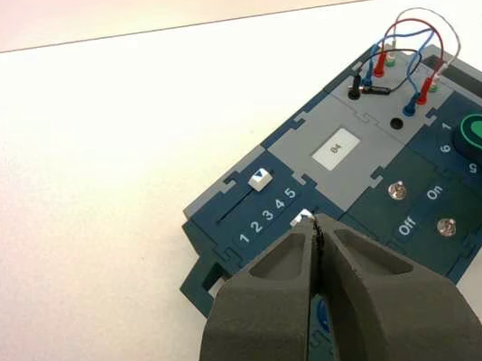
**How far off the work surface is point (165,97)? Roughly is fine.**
0.00 meters

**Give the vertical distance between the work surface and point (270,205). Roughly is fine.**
0.09 meters

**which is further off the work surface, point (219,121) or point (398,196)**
point (398,196)

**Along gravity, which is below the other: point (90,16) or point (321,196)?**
point (90,16)

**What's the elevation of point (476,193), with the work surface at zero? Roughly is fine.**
0.09 meters

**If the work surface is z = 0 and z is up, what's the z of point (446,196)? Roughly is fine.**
0.09 meters

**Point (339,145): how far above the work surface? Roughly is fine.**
0.09 meters

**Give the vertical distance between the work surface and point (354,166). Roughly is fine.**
0.09 meters

